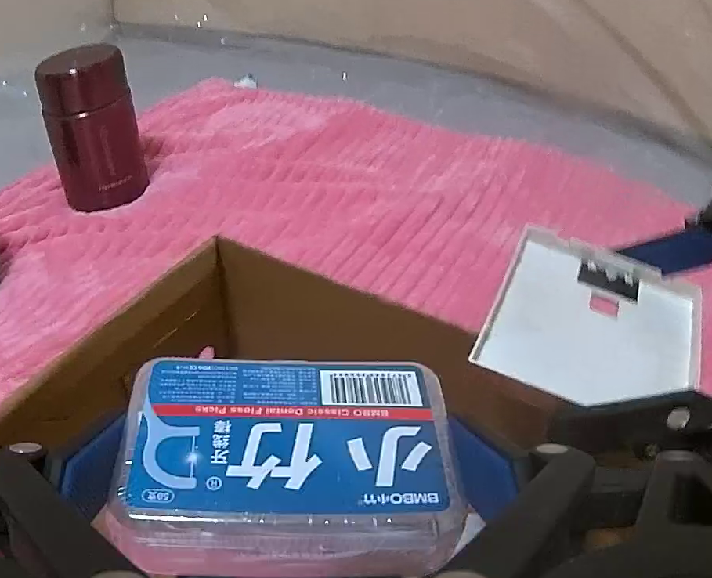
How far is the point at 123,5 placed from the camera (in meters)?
1.35

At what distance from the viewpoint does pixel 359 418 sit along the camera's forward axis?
0.14 meters

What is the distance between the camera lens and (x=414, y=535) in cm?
11.5

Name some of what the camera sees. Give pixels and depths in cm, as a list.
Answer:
- blue label (285, 453): 12.5 cm
- open cardboard box (179, 319): 37.5 cm

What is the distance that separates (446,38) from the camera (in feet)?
3.24

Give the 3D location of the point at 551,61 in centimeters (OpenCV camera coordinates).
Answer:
(33.9, -38.1, 90.9)

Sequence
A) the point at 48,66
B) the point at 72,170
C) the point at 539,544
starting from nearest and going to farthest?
the point at 539,544, the point at 48,66, the point at 72,170

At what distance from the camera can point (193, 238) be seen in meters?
0.60

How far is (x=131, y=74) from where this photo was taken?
41.97 inches

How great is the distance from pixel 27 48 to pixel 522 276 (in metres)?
1.41

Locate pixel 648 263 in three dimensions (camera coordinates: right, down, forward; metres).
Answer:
(0.125, -0.010, 0.229)

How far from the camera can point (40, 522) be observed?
67mm

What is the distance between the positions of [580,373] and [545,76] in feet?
2.86

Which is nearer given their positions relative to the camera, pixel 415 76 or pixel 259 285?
pixel 259 285

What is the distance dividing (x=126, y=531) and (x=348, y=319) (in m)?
0.27

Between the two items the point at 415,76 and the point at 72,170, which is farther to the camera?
the point at 415,76

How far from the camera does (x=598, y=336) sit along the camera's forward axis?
204mm

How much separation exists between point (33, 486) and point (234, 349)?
37.5 centimetres
